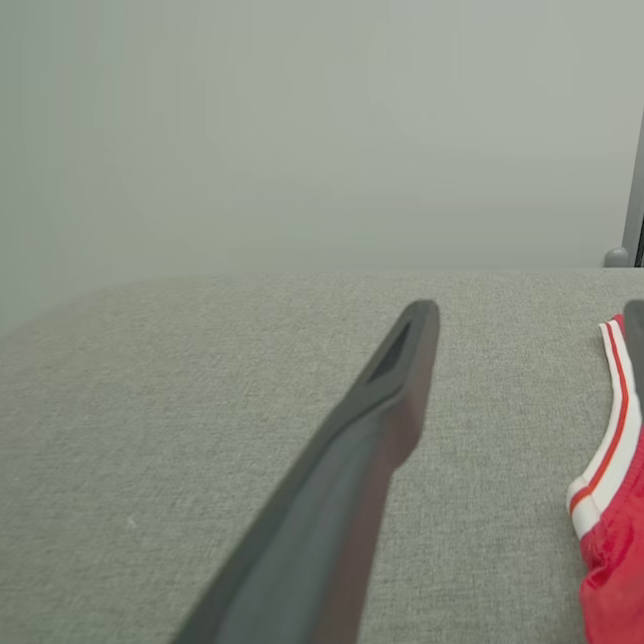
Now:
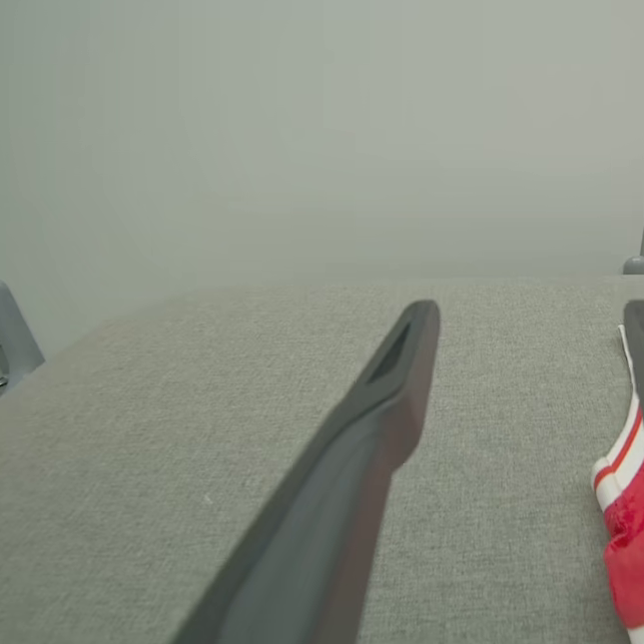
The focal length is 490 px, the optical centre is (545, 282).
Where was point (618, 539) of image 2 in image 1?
[596, 573]
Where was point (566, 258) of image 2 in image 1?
[546, 248]
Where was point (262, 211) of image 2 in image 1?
[222, 194]
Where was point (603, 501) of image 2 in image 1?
[579, 528]
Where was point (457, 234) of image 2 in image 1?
[432, 221]
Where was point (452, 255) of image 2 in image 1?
[427, 243]
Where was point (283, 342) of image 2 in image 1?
[230, 340]
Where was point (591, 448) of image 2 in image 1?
[567, 462]
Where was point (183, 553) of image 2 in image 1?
[98, 587]
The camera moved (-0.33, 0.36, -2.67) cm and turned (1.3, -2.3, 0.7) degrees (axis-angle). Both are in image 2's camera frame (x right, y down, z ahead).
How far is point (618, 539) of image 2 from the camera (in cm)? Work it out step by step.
Same point in image 1: (596, 573)
Lens distortion: small
Corrected for the turn = (596, 573) rotated by (-1.3, 2.3, -0.7) degrees = (621, 589)
Shift in y = 589 - 539 = 50 px
Pixels from centre = 589 - 282 = 307 px
Depth = (focal length · move down - pixels from centre · move ahead) / shift = (490 · 0.36 - 307 · (-2.67)) / 50 = (176.4 - (-819.69)) / 50 = 996.09 / 50 = 19.9 cm
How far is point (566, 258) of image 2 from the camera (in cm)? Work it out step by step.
Same point in image 1: (546, 248)
Lens distortion: small
Corrected for the turn = (546, 248) rotated by (-1.3, 2.3, -0.7) degrees = (565, 259)
Shift in x = 565 - 566 = -1 px, too small to triangulate
Depth ≈ 78.9 cm
